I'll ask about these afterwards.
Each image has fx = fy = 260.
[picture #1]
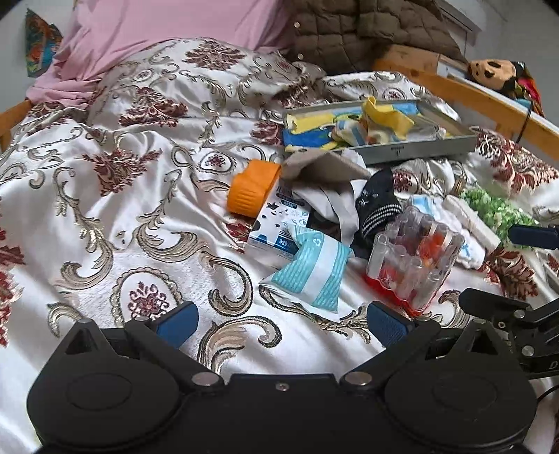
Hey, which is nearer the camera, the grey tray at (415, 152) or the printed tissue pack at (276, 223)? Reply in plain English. In the comparison between the grey tray at (415, 152) and the printed tissue pack at (276, 223), the closer to the camera is the printed tissue pack.
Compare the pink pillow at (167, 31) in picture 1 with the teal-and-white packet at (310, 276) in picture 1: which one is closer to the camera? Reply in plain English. Between the pink pillow at (167, 31) in picture 1 and the teal-and-white packet at (310, 276) in picture 1, the one more in the foreground is the teal-and-white packet.
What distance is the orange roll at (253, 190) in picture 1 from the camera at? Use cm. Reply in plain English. The range from the camera to the orange roll at (253, 190) in picture 1 is 29 cm.
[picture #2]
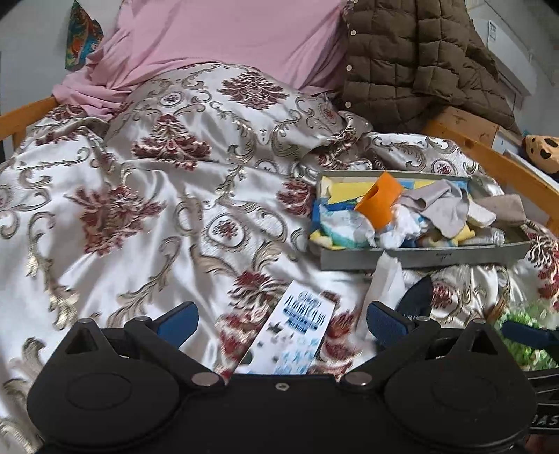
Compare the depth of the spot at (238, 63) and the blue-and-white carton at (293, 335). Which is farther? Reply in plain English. Of the two, the spot at (238, 63) and the blue-and-white carton at (293, 335), the farther is the spot at (238, 63).
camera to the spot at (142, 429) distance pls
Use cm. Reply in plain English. The range from the camera to the spot at (142, 429) is 4 cm.
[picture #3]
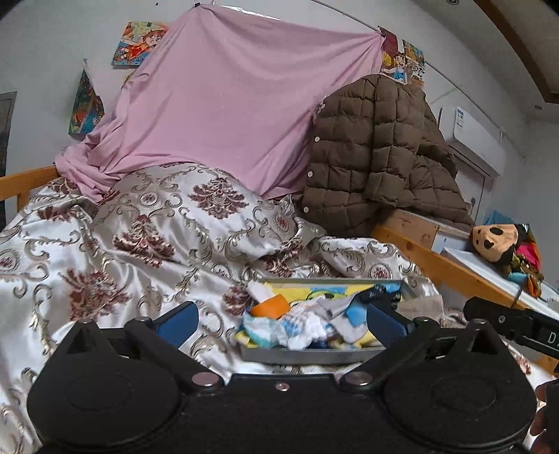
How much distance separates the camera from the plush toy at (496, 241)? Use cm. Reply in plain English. The range from the camera to the plush toy at (496, 241) is 54 cm.
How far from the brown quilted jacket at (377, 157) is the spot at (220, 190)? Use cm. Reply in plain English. The direct distance between the spot at (220, 190) and the brown quilted jacket at (377, 157) works out to 51 cm.
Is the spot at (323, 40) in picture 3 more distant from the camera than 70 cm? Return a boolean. true
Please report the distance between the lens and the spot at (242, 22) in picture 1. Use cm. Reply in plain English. The distance from the camera to the spot at (242, 22) in picture 1 is 76 cm.
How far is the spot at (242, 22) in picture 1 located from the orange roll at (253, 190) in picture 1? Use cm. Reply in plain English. The distance separating the spot at (242, 22) in picture 1 and the orange roll at (253, 190) in picture 1 is roughly 95 cm.
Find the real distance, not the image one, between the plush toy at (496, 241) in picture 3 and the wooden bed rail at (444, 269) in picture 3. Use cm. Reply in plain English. The 3D distance between the plush toy at (496, 241) in picture 3 and the wooden bed rail at (444, 269) in picture 3 comes to 21 cm.
